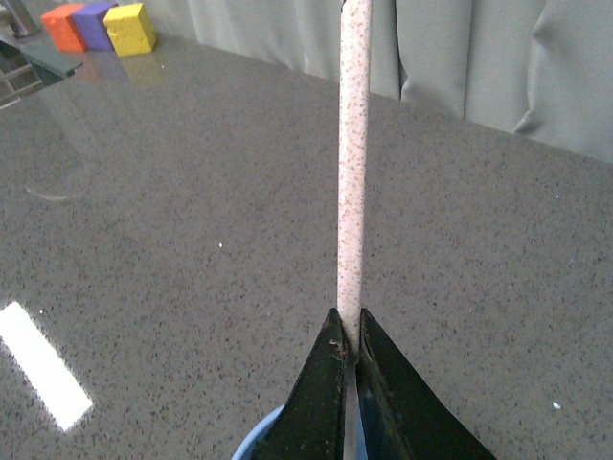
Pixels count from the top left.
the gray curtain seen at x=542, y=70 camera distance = 35.8 cm
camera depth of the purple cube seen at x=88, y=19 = 68.2 cm
